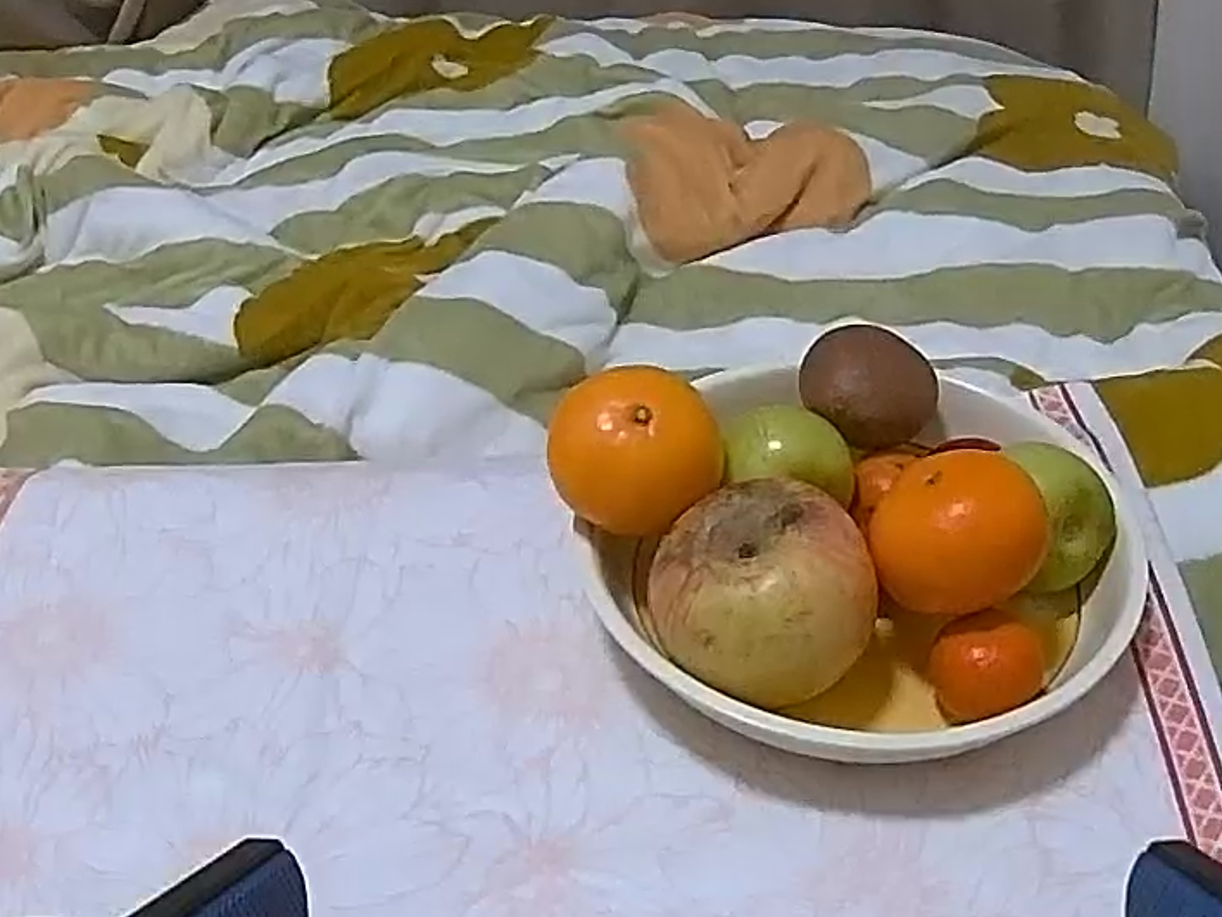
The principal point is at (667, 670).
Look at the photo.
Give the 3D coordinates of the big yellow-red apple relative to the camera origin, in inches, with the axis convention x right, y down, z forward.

[0.7, 0.5, 15.0]

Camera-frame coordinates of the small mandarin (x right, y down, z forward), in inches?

[3.5, 1.4, 15.8]

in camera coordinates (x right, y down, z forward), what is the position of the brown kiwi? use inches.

[2.3, -2.4, 18.5]

